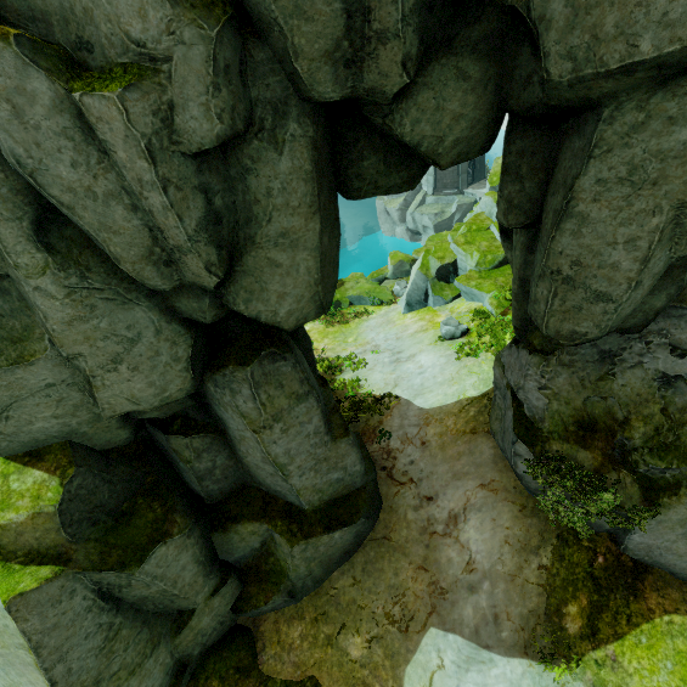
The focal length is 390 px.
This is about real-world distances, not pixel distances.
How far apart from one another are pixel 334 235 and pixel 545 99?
3938 mm

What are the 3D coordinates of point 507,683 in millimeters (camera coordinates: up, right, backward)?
(-7801, 3771, -8689)

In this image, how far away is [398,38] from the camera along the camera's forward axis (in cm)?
434

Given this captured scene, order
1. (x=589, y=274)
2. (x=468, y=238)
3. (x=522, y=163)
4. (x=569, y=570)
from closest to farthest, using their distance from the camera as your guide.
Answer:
(x=589, y=274)
(x=522, y=163)
(x=569, y=570)
(x=468, y=238)

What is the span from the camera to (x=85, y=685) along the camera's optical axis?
780cm

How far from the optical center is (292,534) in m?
10.2

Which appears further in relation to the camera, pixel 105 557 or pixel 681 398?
pixel 105 557

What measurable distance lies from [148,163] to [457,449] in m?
10.7

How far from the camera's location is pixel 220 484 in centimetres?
1044

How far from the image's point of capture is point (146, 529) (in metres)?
8.77

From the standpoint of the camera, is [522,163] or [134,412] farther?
[134,412]

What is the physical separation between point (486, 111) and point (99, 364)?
24.3ft

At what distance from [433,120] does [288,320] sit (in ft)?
14.0

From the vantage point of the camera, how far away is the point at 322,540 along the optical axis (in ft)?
34.3

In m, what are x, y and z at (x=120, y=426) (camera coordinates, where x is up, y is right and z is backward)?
(-1.83, -4.91, -8.75)

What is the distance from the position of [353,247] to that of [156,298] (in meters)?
48.5

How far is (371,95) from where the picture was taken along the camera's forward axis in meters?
5.05

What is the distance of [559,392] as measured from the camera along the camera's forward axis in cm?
800

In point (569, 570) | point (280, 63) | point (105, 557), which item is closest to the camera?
point (280, 63)

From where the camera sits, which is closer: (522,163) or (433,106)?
(433,106)

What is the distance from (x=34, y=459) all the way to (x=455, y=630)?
1030cm

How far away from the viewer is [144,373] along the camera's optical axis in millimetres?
7282

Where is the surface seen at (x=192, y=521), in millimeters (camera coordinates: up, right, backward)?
(-4259, -3600, -9385)
